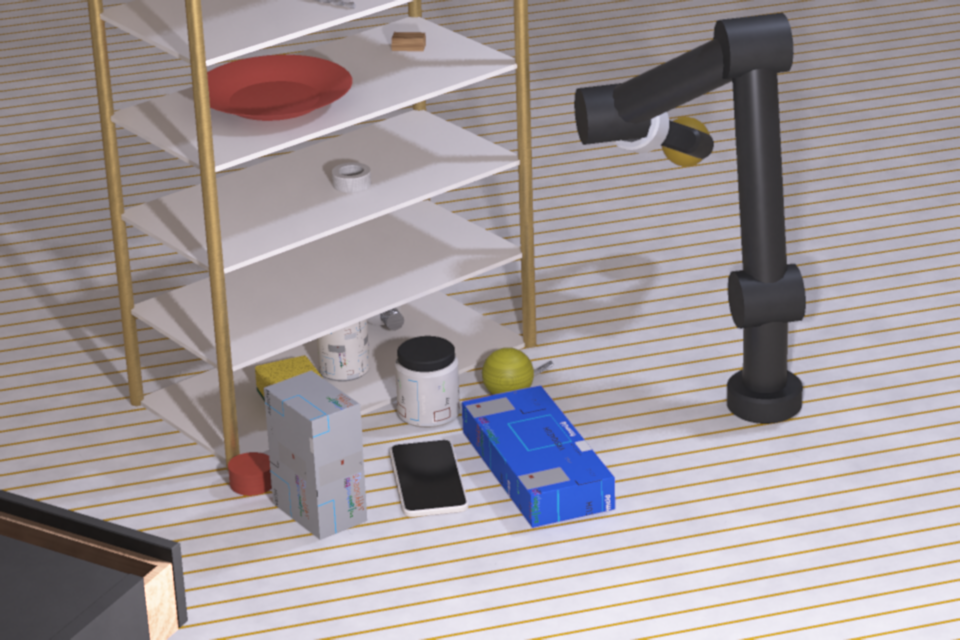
(1) What is the true 3D distance from the cylinder at column 250, row 474 to the plate at column 276, row 86 (m)?
Solution: 0.48 m
(2) How do the jar at column 427, row 381 and the spot at pixel column 140, row 240 compare, which is closer to the camera?
Solution: the jar at column 427, row 381
(3) Is the plate at column 276, row 86 nearer to the point the photo was taken from than the spot at pixel column 147, row 83?
Solution: yes
